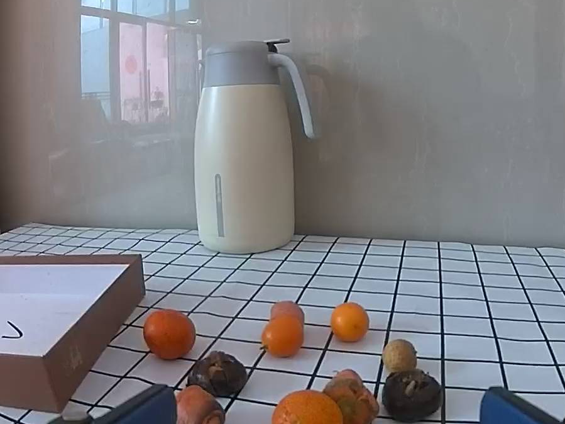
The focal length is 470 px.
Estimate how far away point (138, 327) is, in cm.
41.5
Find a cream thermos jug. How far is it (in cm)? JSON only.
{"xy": [242, 124], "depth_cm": 55.2}
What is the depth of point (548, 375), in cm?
33.5
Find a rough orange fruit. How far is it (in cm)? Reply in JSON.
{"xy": [305, 417], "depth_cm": 25.1}
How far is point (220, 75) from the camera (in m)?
0.539
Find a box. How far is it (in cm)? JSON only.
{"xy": [12, 332], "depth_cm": 38.4}
